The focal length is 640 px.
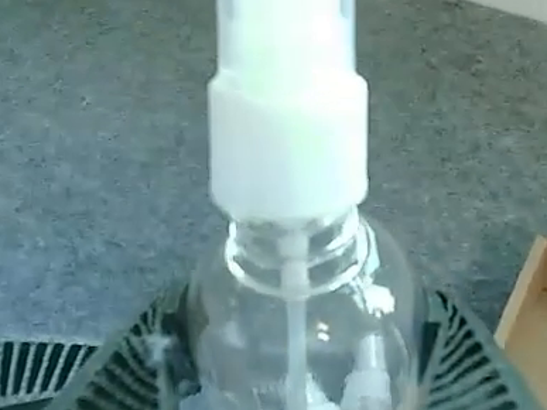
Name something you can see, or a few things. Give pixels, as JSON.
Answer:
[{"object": "clear bottle", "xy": [291, 310]}]

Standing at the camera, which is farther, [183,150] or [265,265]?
[183,150]

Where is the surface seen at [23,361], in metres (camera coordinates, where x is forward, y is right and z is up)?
(0.144, -0.053, -0.033)

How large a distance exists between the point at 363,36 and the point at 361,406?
36.4cm

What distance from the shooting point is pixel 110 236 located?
36.7cm

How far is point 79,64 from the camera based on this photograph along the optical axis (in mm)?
463

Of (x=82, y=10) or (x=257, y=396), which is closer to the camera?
(x=257, y=396)

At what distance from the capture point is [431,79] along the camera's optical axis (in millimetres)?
406

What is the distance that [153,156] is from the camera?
1.312ft

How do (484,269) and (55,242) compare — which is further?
(55,242)

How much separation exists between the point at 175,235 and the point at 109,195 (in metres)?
0.054

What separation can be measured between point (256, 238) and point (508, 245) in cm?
25.6

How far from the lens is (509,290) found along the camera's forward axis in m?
0.311

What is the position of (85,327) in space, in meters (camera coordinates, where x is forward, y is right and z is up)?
(0.335, -0.094, -0.061)

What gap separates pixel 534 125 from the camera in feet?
1.218

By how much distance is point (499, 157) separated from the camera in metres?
0.361

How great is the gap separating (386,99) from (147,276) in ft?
0.598

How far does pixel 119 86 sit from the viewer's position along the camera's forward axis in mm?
443
